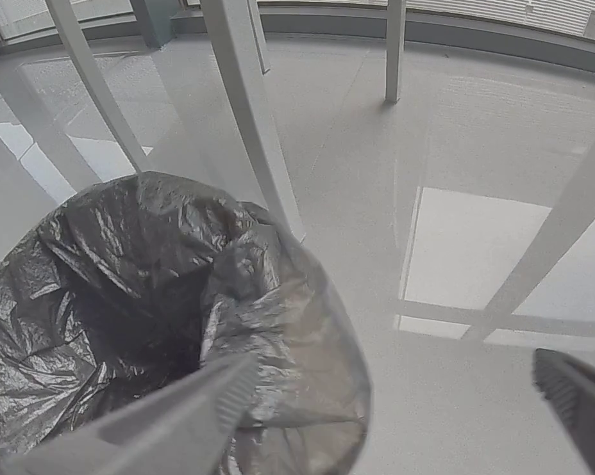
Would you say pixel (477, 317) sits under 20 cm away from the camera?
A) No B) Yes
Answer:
A)
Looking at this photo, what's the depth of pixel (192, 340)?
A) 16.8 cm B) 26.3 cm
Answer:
B)
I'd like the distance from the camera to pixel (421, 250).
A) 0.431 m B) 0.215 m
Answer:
A)
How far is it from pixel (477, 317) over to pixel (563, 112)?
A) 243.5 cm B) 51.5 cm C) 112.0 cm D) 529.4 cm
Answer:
B)
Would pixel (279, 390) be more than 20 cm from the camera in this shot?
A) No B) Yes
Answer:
A)
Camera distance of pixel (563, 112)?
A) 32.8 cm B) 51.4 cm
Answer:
B)
